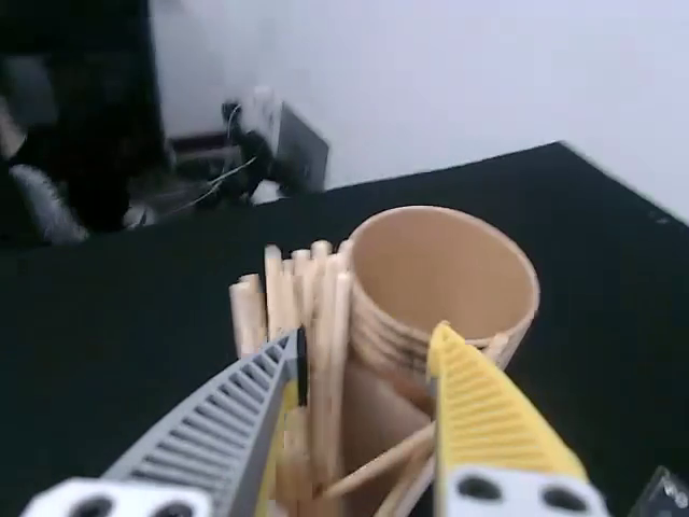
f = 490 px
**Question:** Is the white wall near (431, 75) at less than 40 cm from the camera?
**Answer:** No.

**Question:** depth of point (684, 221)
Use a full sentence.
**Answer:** The range from the camera to point (684, 221) is 57.9 cm.

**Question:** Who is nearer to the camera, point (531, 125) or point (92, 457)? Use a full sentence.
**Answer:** Between point (531, 125) and point (92, 457), the one more in the foreground is point (92, 457).

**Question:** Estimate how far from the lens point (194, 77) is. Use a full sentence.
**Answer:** From the viewpoint of this photo, point (194, 77) is 143.0 cm away.

